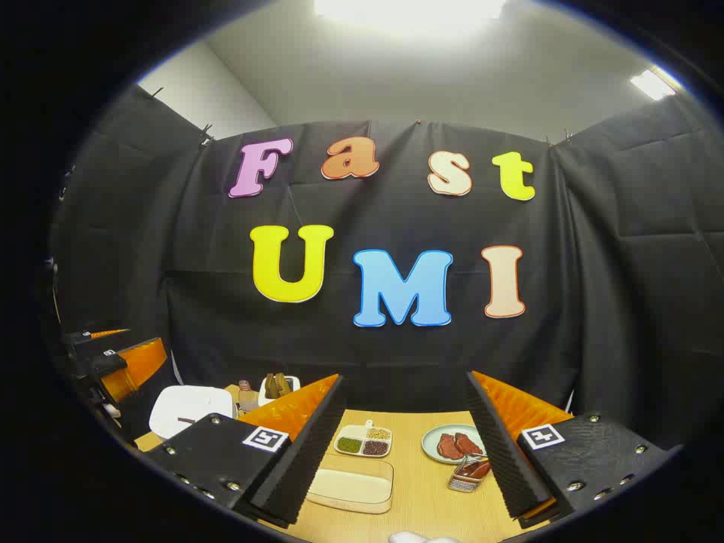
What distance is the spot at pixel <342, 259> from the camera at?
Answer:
881 mm
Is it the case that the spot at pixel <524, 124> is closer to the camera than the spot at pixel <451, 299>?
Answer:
no
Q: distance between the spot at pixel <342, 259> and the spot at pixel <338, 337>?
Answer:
320 mm
